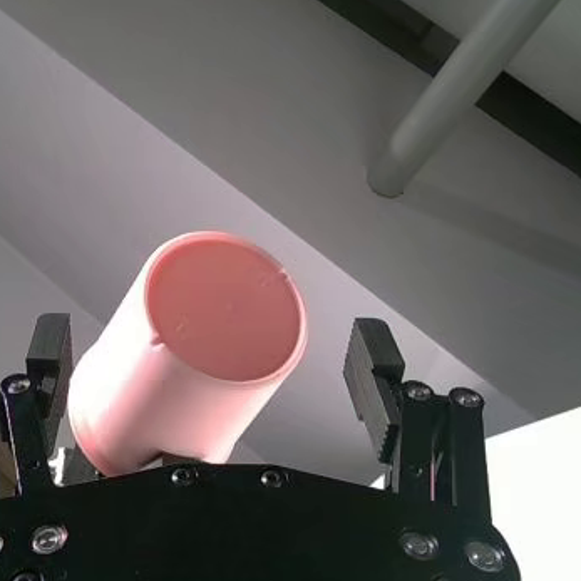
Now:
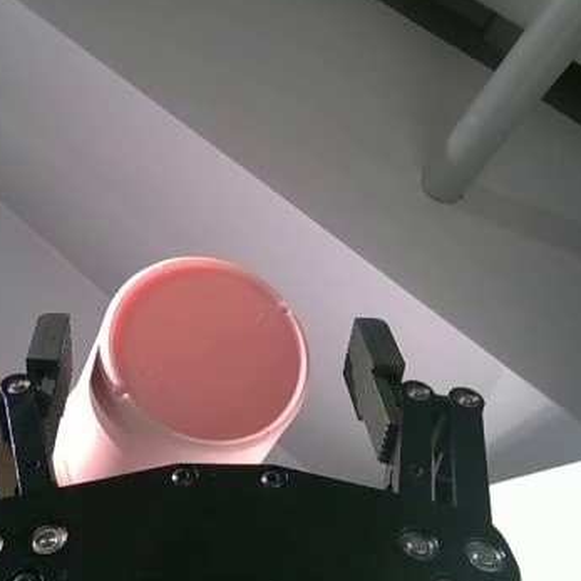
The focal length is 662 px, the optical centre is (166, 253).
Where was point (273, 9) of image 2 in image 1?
[228, 12]
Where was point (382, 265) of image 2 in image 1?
[332, 255]
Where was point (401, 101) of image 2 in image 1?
[347, 102]
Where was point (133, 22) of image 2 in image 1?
[93, 21]
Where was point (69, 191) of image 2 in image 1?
[25, 185]
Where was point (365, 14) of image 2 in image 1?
[314, 19]
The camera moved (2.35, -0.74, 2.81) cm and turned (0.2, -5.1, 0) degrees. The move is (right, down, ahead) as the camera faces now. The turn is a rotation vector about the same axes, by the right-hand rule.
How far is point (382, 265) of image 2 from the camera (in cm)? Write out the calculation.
In image 1: (332, 255)
Lens distortion: small
With the camera's turn undone = (332, 255) rotated by (-0.2, 5.1, 0) degrees = (396, 257)
Disparity in x = 396 - 382 = 14 px
Pixels from centre = 396 - 166 = 230 px
Depth = (focal length * move right - pixels from centre * move ahead) / disparity = (662 * 2.35 - 230 * 2.81) / 14 = (1555.7 - 646.3) / 14 = 909.4 / 14 = 65.0 cm
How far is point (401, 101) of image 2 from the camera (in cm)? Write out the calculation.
In image 1: (347, 102)
Lens distortion: small
With the camera's turn undone = (347, 102) rotated by (-0.2, 5.1, 0) degrees = (412, 100)
Disparity in x = 412 - 401 = 11 px
Pixels from centre = 412 - 166 = 246 px
Depth = (focal length * move right - pixels from centre * move ahead) / disparity = (662 * 2.35 - 246 * 2.81) / 11 = (1555.7 - 691.26) / 11 = 864.44 / 11 = 78.6 cm
